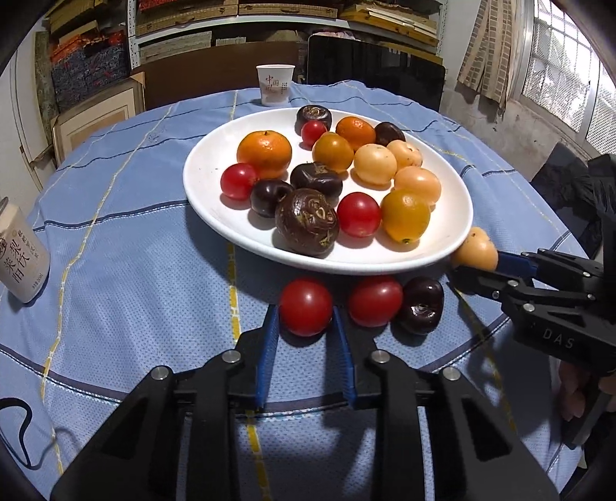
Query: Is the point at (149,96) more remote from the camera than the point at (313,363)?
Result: Yes
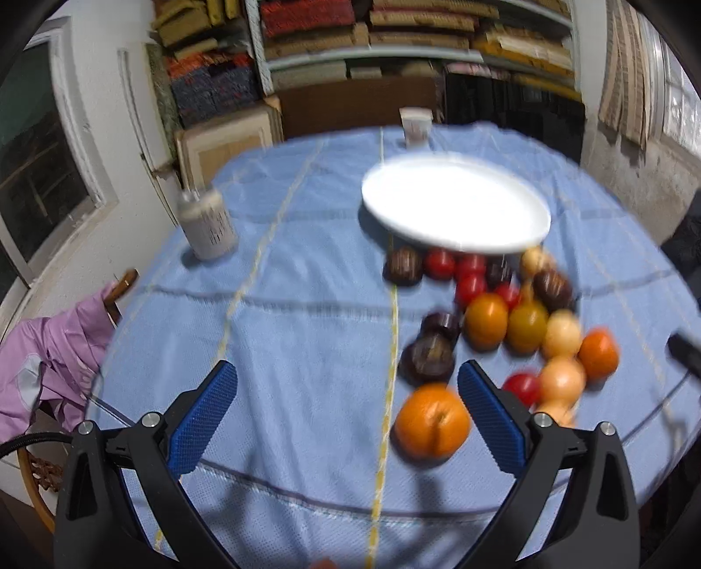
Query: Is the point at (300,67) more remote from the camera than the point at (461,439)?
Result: Yes
